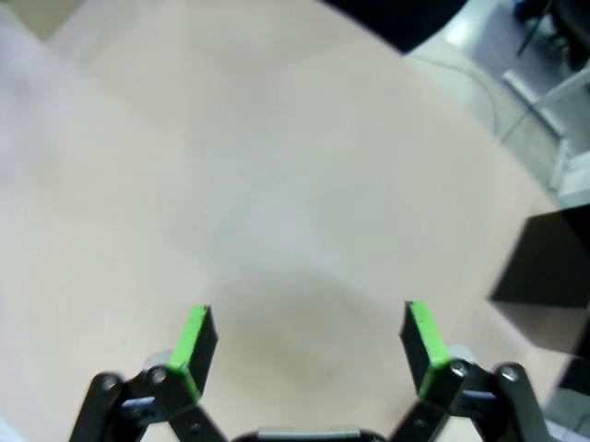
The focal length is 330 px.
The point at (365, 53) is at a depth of 31.8cm.
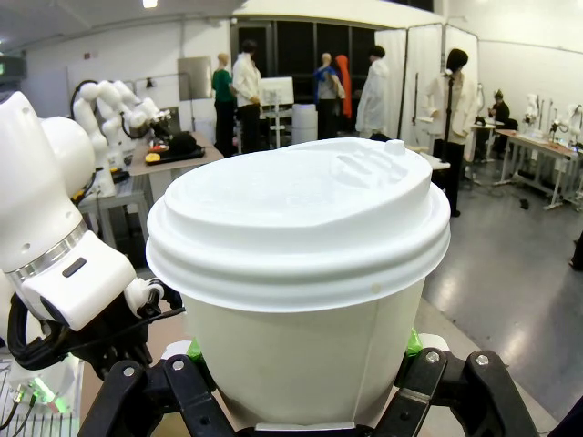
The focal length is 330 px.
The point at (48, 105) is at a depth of 426.8cm.
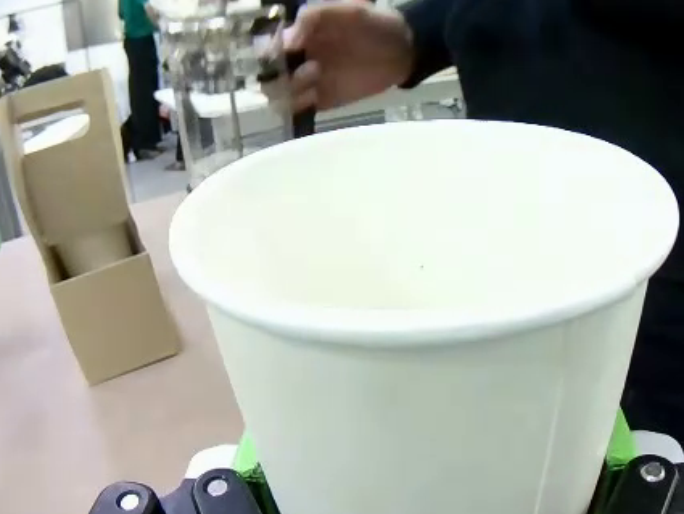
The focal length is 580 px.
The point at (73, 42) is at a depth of 522.3cm.
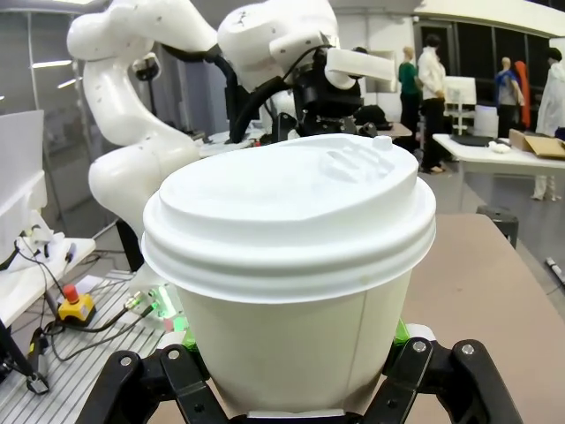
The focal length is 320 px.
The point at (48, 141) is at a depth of 288.3cm.
